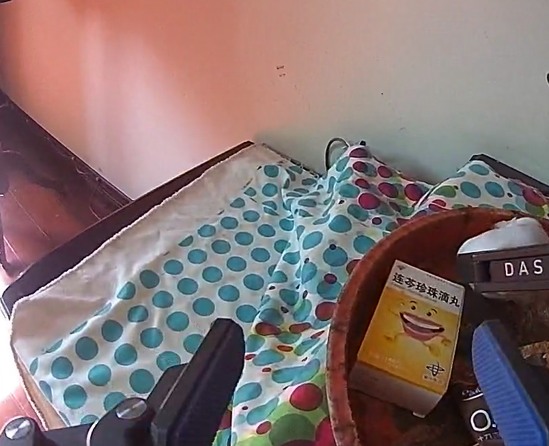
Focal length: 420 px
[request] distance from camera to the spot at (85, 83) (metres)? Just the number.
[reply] 1.066
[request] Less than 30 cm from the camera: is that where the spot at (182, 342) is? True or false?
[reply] False
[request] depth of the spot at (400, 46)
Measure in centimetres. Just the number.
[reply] 50.2
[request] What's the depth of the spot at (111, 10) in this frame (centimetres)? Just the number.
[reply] 85.6
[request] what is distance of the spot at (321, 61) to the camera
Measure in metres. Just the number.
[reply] 0.587
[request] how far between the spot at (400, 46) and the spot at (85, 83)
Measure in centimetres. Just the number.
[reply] 92.1
